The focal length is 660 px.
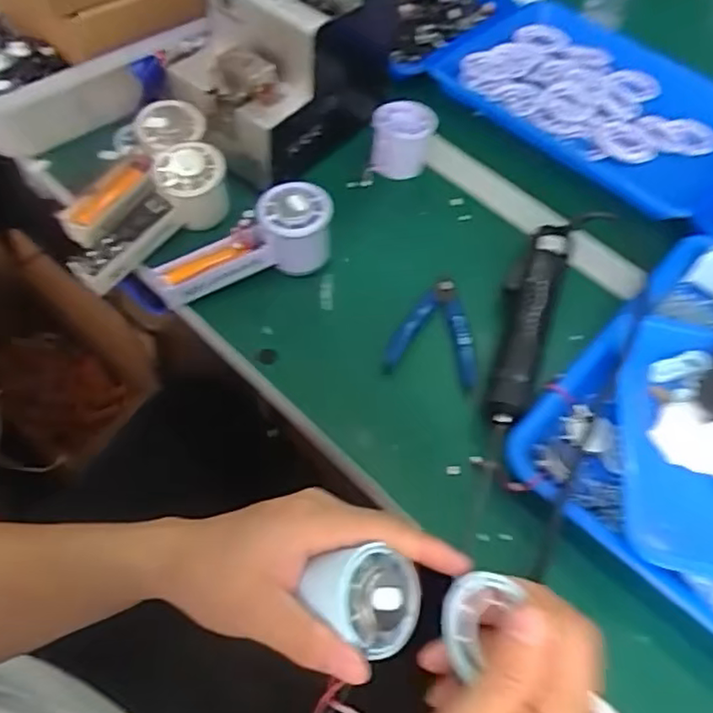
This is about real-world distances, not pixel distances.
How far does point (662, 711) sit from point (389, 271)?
38.9 cm

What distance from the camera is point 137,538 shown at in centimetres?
38.7

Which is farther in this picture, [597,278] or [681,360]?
[597,278]

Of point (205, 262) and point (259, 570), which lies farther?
point (205, 262)

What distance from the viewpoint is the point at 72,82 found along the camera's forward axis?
0.603 meters

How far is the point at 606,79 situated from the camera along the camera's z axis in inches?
31.05

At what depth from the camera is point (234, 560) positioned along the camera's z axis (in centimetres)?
34.6

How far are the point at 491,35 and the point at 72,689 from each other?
81.5 cm

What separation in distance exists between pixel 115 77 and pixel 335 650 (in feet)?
1.714

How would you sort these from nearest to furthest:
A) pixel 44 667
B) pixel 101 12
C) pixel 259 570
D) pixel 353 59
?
pixel 259 570, pixel 44 667, pixel 101 12, pixel 353 59

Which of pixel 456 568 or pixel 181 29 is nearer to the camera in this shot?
pixel 456 568

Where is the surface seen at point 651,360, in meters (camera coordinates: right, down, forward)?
(0.241, 0.003, 0.537)

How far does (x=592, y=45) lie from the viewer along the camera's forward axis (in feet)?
2.749

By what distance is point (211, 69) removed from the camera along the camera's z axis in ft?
1.965

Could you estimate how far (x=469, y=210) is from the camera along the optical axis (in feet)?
2.135

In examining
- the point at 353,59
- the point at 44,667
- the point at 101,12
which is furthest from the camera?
the point at 353,59

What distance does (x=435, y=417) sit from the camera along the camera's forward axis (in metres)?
0.516

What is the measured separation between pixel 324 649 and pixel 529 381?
0.845 feet

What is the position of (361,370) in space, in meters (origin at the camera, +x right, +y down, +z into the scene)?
(0.005, 0.011, 0.541)

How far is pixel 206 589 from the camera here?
13.83 inches

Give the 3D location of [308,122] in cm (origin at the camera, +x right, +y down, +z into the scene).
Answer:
(-4.5, -21.6, 60.7)

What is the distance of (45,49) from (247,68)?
215 mm
